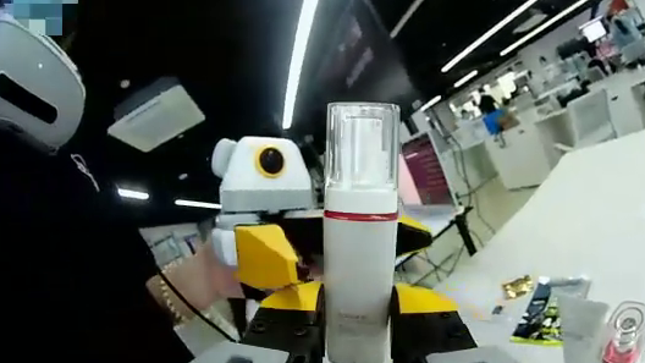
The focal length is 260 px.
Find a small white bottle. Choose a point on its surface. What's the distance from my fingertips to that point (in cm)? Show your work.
Where the fingertips would meet: pixel (380, 270), depth ~ 12.8 cm
Small white bottle: pixel (360, 159), depth ~ 9.2 cm
Ahead = object depth - fingertip depth = 9.2 - 12.8 = -3.6 cm
Right of the fingertips ~ -1.1 cm
Down from the fingertips ~ -5.7 cm
Total distance = sqrt(ahead**2 + right**2 + down**2) = sqrt((-3.6)**2 + (-1.1)**2 + (-5.7)**2) = 6.8 cm
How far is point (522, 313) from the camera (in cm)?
33.8
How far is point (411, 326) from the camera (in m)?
0.07
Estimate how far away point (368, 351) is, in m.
0.09
